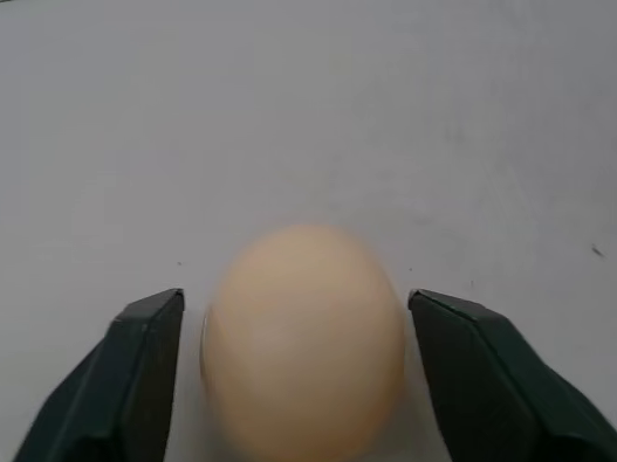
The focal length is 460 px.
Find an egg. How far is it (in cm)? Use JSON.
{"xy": [302, 357], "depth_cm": 7.8}
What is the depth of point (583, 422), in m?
0.060
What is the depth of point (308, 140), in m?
0.142
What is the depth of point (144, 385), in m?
0.071
